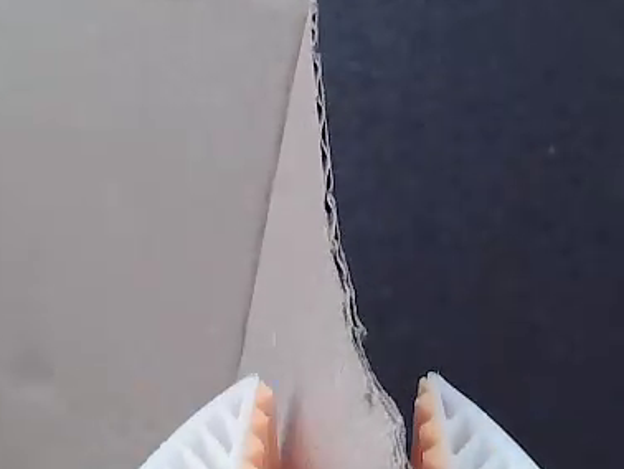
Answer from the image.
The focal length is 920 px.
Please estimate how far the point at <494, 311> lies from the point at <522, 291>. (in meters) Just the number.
0.012
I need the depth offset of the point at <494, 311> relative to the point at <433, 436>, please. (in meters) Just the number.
0.171
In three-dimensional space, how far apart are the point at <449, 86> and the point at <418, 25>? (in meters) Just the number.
0.034
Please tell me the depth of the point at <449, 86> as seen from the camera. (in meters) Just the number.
0.349
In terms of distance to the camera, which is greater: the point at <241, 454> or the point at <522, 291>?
point at <522, 291>
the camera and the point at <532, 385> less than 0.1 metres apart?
no
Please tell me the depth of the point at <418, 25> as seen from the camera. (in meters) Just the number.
0.364
